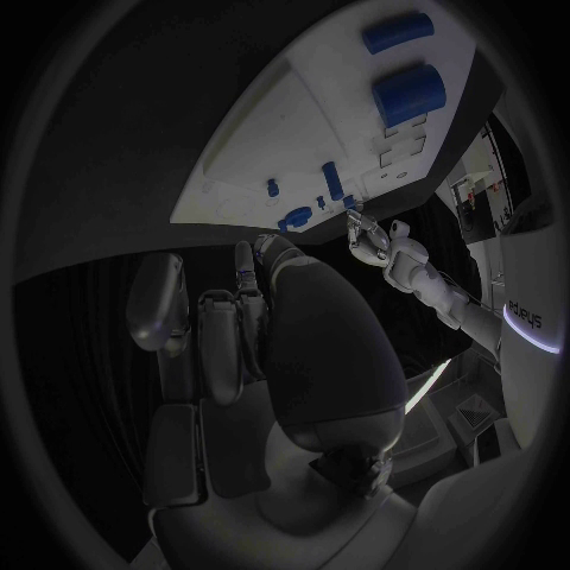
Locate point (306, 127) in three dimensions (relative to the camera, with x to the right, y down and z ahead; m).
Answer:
(0.021, -0.104, 0.106)

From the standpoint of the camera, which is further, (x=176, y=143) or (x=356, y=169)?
(x=356, y=169)

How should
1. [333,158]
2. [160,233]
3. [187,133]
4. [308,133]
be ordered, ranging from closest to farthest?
[187,133], [308,133], [333,158], [160,233]

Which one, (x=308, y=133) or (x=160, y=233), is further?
(x=160, y=233)

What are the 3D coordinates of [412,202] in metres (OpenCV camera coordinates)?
(0.521, -0.262, 0.474)

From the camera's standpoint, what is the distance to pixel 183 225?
0.712 ft

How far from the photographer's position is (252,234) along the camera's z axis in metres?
0.37

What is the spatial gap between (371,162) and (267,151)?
0.571 feet

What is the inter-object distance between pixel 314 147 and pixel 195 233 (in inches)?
9.06

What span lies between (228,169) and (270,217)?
0.608ft

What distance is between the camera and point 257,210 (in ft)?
0.85

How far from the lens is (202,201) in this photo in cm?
17.5

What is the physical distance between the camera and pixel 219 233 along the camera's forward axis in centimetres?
30.2

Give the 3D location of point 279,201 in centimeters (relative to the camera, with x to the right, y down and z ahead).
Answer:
(-0.2, -11.0, 24.9)

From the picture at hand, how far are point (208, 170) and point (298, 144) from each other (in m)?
0.08

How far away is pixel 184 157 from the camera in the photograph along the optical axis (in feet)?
0.37

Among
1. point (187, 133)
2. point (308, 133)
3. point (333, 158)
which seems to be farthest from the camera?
point (333, 158)

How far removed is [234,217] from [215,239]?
0.09 meters

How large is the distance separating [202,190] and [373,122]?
0.20m

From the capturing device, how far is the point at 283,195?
0.736 feet

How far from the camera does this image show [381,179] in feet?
0.80

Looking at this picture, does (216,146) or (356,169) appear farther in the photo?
(356,169)

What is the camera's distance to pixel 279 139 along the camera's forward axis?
112mm
